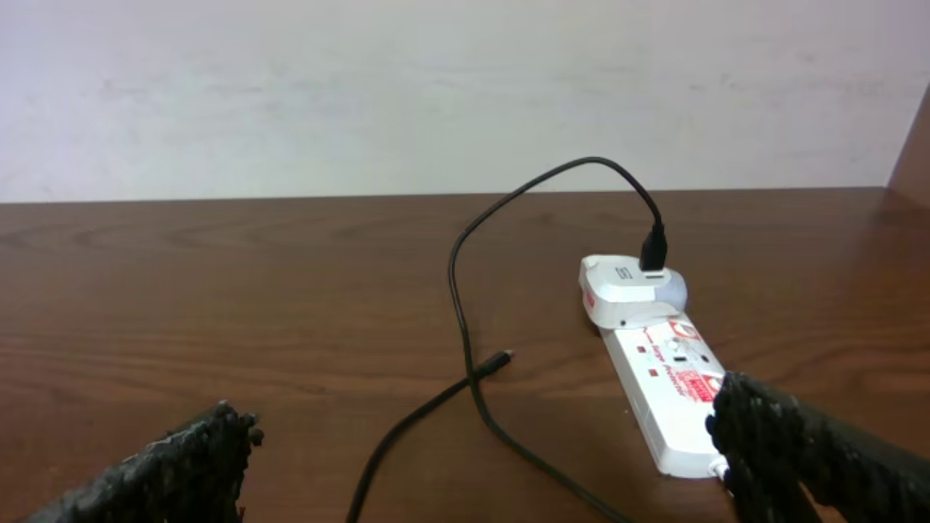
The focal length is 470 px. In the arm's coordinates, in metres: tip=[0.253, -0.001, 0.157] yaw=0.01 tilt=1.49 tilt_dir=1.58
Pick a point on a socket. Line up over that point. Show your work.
Socket: at (672, 385)
Spot straight below the gripper: below the picture
Gap right in the picture ~ 0.129 m
Gap up in the picture ~ 0.149 m
Picture right, in the arm's axes = (cos(yaw), sin(yaw)) = (cos(0.01), sin(0.01)) = (1.000, 0.010)
Picture up, in the arm's axes = (-sin(yaw), cos(yaw)) = (-0.010, 1.000)
Move = gap right * picture right + gap up * picture up = 0.129 * (1.000, 0.010) + 0.149 * (-0.010, 1.000) = (0.128, 0.150) m
Goal = tip + move = (0.253, -0.001) + (0.128, 0.150) = (0.381, 0.149) m
Distance to move = sqrt(0.128**2 + 0.150**2) = 0.197 m
Lined up to begin with (within 0.02 m)? 0.197 >= 0.02, so no
